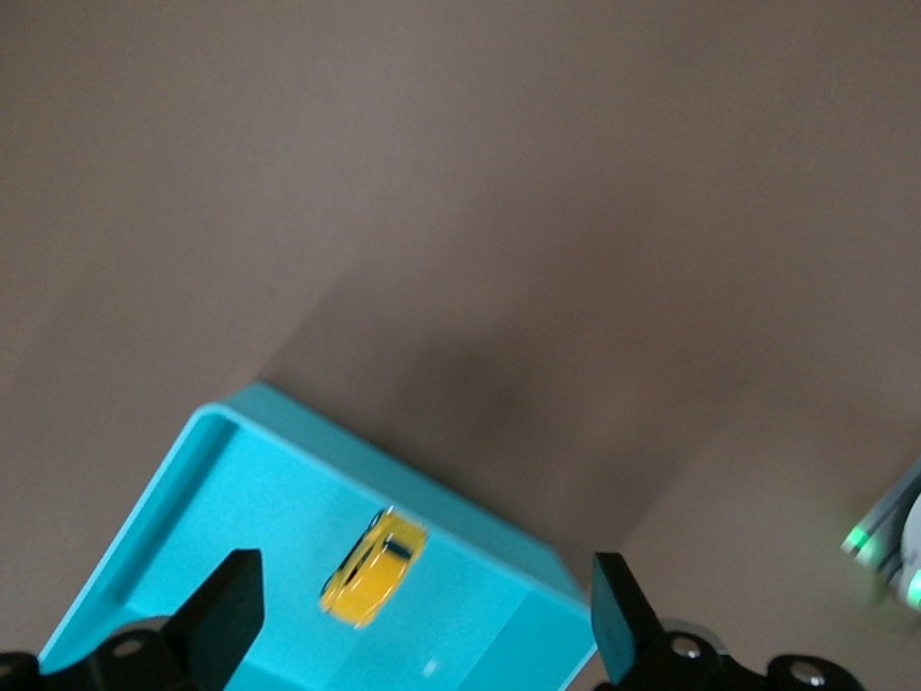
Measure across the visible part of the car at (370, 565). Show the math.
Physical size ≈ 4.8 cm
Opposite edges: (350, 551), (398, 586)
Size in the image = √((398 - 350)² + (586 - 551)²) = 59 px
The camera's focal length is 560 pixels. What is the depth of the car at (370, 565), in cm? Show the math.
Distance from the camera = focal length · physical size / size in the image = 560 · 4.8 / 59 = 45.6 cm
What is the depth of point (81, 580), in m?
0.440
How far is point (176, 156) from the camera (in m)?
0.384
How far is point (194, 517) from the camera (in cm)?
43.8
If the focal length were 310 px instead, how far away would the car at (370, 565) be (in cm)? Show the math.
Distance from the camera = focal length · physical size / size in the image = 310 · 4.8 / 59 = 25.2 cm
